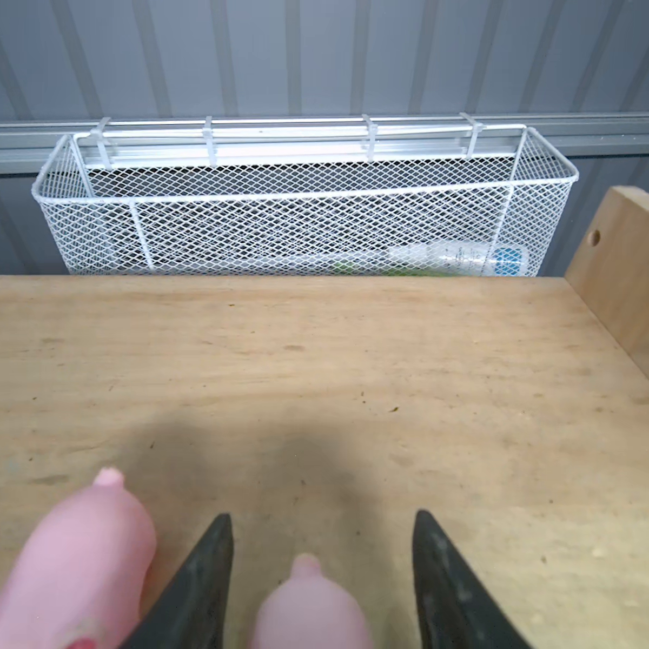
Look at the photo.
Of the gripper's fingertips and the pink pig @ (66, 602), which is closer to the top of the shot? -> The gripper's fingertips
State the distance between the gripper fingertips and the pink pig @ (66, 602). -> About 5.6 centimetres
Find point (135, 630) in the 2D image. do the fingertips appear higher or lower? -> Higher
